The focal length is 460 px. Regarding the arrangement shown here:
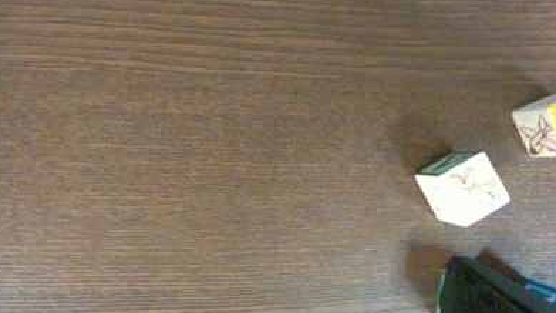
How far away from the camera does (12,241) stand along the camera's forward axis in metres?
0.25

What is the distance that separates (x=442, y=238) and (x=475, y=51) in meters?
0.12

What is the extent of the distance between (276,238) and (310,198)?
0.03m

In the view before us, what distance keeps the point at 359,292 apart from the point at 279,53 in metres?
0.15

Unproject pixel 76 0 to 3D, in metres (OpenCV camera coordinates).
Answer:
(-0.123, -0.095, 0.262)

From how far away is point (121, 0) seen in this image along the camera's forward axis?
266mm

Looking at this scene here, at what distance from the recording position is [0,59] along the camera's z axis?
254 mm

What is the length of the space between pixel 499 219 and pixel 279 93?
15.3 cm

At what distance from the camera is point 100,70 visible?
26.4 centimetres

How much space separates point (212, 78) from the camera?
27.4 centimetres

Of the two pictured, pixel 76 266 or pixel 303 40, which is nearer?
pixel 76 266

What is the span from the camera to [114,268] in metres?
0.26

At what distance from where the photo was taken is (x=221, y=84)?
0.902ft

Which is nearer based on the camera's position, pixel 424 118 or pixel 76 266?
pixel 76 266

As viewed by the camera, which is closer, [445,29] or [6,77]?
[6,77]

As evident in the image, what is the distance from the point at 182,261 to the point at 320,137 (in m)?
0.11

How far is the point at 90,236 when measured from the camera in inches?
10.29

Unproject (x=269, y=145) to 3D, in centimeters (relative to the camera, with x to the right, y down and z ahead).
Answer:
(-0.6, -0.7, 27.9)

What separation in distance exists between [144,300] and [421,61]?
0.722ft

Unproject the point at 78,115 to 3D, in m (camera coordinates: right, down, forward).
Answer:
(-0.118, -0.024, 0.261)

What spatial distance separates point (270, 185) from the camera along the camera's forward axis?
0.28 meters
